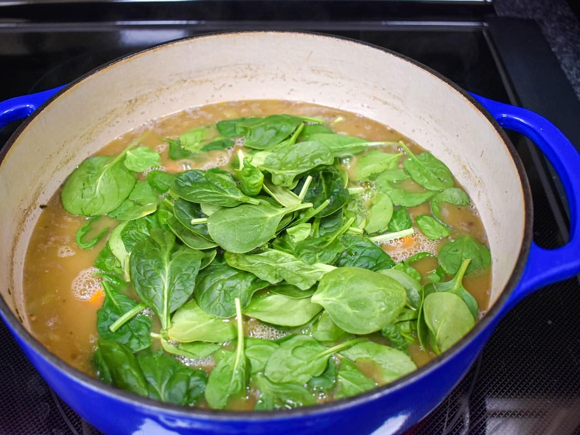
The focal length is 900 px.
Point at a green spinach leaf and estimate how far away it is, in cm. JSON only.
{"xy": [360, 299], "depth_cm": 51.7}
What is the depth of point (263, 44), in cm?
67.3
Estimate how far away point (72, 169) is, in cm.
65.8
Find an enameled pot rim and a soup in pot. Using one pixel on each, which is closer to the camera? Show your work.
Enameled pot rim: at (254, 415), depth ≈ 42.7 cm
Soup in pot: at (255, 257), depth ≈ 55.5 cm
Comparison: 42.7 < 55.5
Answer: enameled pot rim
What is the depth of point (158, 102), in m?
0.692
